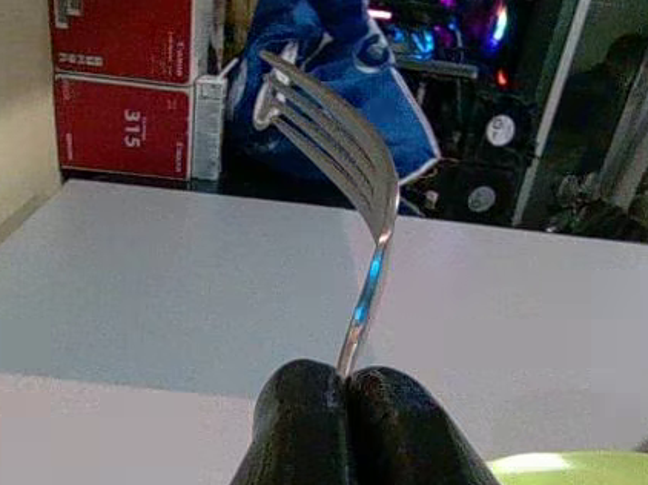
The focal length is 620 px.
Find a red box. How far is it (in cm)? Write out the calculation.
Position in the image: (117, 125)
Edges: (57, 119), (189, 133)
Size in the image = √((189 - 57)² + (133 - 119)²) = 133 px
Real size ≈ 14.5 cm
Depth = focal length × real size / size in the image = 620 × 14.5 / 133 = 67.6 cm
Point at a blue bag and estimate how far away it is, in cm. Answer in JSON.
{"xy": [318, 25], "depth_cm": 74.3}
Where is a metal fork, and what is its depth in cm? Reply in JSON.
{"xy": [338, 140], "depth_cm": 12.2}
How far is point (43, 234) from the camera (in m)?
0.528
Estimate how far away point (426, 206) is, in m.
0.813
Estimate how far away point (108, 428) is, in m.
0.317
